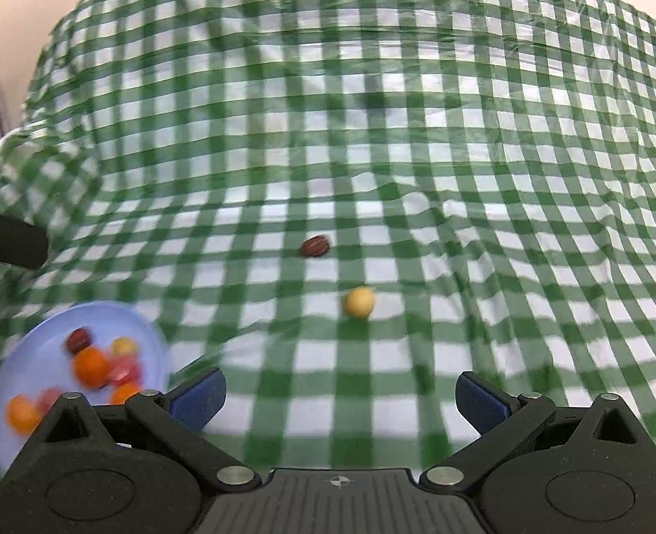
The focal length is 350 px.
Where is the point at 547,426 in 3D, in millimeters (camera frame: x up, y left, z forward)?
(-39, -55, 70)

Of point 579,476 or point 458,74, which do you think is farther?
point 458,74

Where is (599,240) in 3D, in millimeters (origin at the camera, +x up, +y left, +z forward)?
(42, -355, 367)

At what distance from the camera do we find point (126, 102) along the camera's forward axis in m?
0.474

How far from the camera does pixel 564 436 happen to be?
0.069 m

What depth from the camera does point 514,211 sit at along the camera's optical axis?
0.426 meters

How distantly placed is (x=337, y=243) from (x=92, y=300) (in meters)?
0.284

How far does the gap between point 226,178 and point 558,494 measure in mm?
525

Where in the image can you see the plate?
[7, 399]

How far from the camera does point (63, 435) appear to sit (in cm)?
6.3

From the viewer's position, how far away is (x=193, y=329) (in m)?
0.307

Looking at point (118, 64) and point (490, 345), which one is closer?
point (490, 345)

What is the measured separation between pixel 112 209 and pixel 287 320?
0.381m

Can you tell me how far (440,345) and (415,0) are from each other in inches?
20.12

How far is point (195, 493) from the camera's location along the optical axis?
48 millimetres

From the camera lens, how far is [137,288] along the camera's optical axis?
34.7 cm

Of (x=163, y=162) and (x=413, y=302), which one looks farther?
(x=163, y=162)

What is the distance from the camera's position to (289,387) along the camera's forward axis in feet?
0.833
